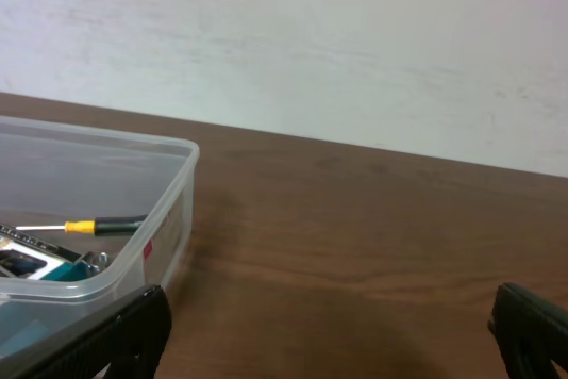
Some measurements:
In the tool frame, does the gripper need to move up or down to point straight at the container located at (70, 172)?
down
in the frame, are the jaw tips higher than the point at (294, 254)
no
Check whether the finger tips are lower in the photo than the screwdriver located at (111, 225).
yes
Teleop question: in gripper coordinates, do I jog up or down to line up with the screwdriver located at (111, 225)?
down
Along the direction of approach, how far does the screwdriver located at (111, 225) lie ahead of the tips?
0.198 m
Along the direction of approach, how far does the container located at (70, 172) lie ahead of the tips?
0.231 m
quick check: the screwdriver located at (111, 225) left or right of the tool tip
left
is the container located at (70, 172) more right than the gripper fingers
no
